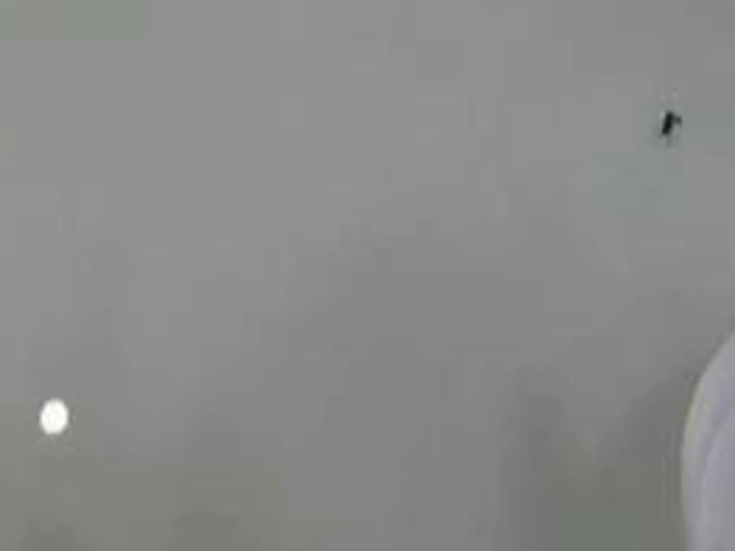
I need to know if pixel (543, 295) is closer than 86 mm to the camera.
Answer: No.
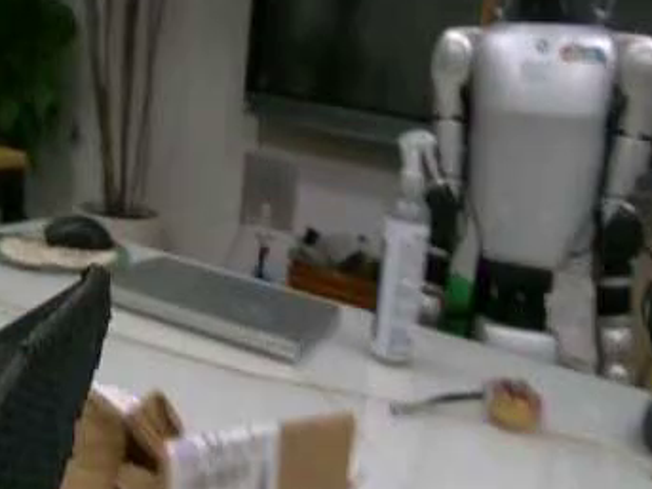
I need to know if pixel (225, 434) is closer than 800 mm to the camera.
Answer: Yes.
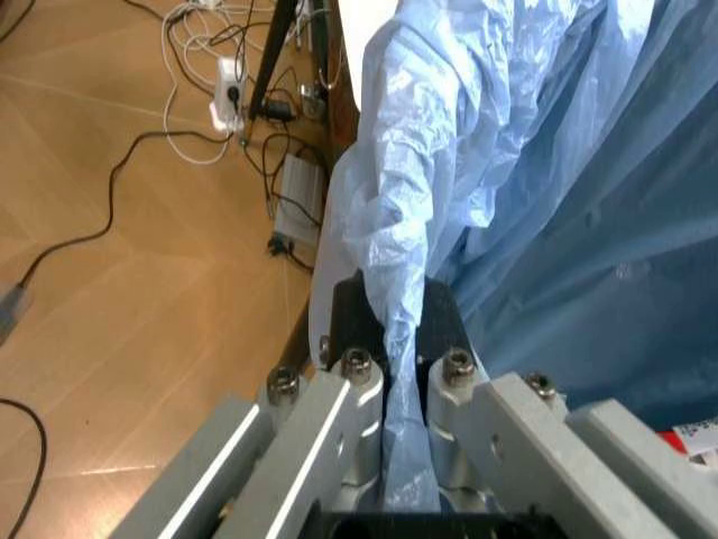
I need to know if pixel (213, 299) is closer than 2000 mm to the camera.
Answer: Yes.
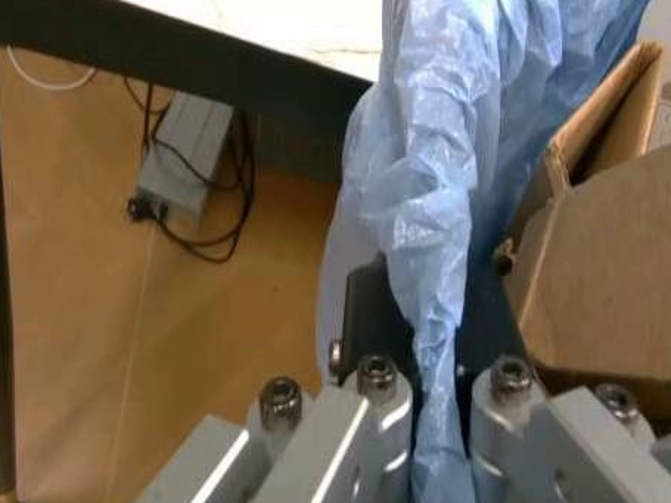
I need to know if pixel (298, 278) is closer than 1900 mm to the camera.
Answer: Yes.
